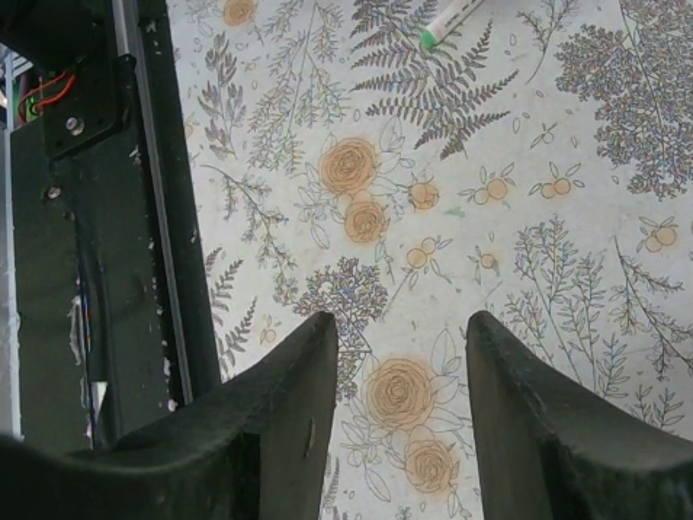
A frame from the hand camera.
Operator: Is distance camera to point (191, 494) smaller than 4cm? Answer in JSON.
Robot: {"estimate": false}
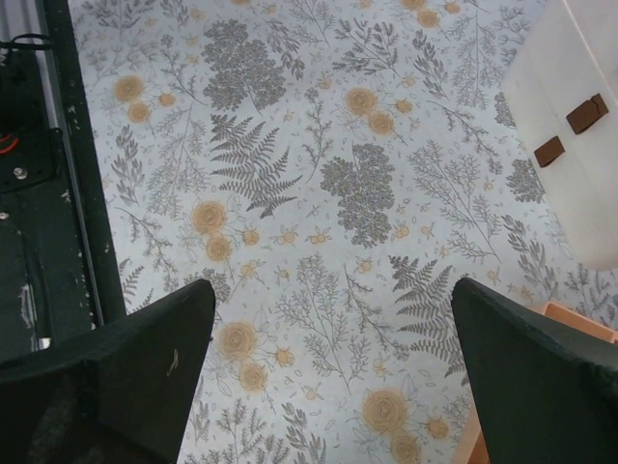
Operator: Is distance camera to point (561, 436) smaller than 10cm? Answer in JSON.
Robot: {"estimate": true}
